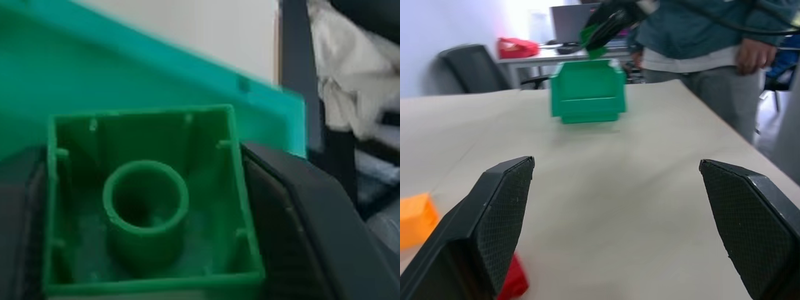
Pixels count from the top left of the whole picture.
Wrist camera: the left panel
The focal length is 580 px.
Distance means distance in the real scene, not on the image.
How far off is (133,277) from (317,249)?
36mm

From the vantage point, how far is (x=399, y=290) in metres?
0.069

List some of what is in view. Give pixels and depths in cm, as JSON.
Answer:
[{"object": "green block", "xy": [150, 202], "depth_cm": 9.6}]

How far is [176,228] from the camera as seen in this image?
0.087 m

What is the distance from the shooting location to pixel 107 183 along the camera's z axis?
0.089 m

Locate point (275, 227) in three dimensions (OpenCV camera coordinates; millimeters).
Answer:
(9, 10, 78)

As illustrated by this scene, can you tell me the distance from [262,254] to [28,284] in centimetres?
3.3

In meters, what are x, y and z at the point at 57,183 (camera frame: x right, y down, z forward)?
(-0.022, 0.005, 0.089)

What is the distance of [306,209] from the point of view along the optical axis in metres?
0.074

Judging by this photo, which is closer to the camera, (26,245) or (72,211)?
(26,245)

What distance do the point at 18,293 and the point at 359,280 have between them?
0.121 feet

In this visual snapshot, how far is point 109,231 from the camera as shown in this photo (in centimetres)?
8.9

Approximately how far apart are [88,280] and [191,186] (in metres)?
0.024

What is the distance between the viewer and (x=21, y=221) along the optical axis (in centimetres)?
6.8

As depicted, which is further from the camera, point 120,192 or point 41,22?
point 41,22

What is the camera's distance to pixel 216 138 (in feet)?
0.317

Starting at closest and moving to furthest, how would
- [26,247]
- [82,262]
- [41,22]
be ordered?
[26,247] → [82,262] → [41,22]

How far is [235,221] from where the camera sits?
3.40 inches
